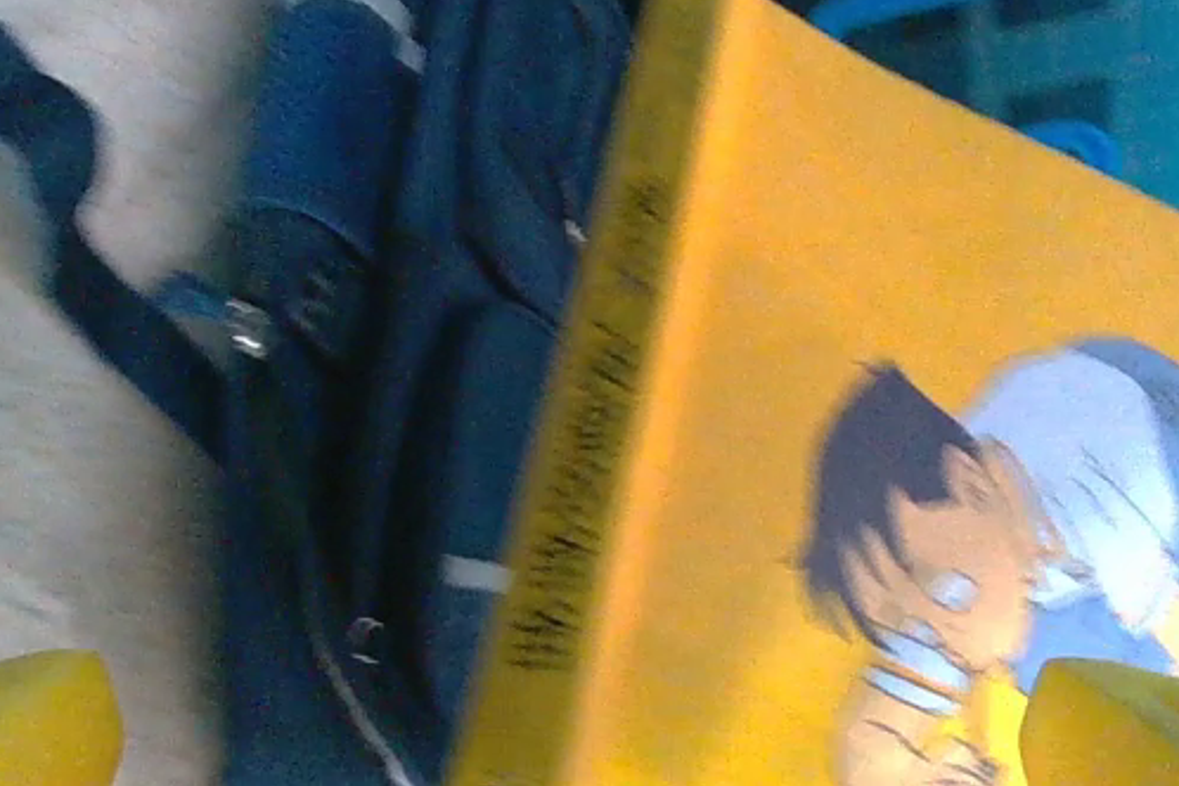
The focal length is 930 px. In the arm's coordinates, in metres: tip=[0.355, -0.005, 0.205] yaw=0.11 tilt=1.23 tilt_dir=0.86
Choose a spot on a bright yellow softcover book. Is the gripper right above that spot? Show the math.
Bright yellow softcover book: at (744, 387)
Where the gripper would land: (550, 700)
Error right in the image ~ 0.022 m
Error up in the image ~ 0.036 m
Image right, in the arm's axes = (cos(yaw), sin(yaw)) = (cos(0.11), sin(0.11)) = (0.994, 0.110)
Image up, in the arm's axes = (-sin(yaw), cos(yaw)) = (-0.110, 0.994)
Move = error right * image right + error up * image up = 0.022 * (0.994, 0.110) + 0.036 * (-0.110, 0.994) = (0.018, 0.038) m
Target = tip + move = (0.355, -0.005) + (0.018, 0.038) = (0.373, 0.033) m
Distance to move = sqrt(0.018**2 + 0.038**2) = 0.042 m
Lined up (within 0.02 m)? 0.042 >= 0.02, so no
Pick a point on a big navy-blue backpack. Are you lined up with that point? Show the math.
Big navy-blue backpack: at (389, 273)
Where the gripper would land: (550, 700)
Error right in the image ~ 0.144 m, ignoring height (the point only appears left of the landing spot because of the viewpoint)
Error up in the image ~ 0.110 m
Image right, in the arm's axes = (cos(yaw), sin(yaw)) = (cos(0.11), sin(0.11)) = (0.994, 0.110)
Image up, in the arm's axes = (-sin(yaw), cos(yaw)) = (-0.110, 0.994)
Move = error right * image right + error up * image up = 0.144 * (0.994, 0.110) + 0.110 * (-0.110, 0.994) = (0.131, 0.125) m
Target = tip + move = (0.355, -0.005) + (0.131, 0.125) = (0.486, 0.120) m
Distance to move = sqrt(0.131**2 + 0.125**2) = 0.181 m
Lined up (within 0.02 m)? 0.181 >= 0.02, so no
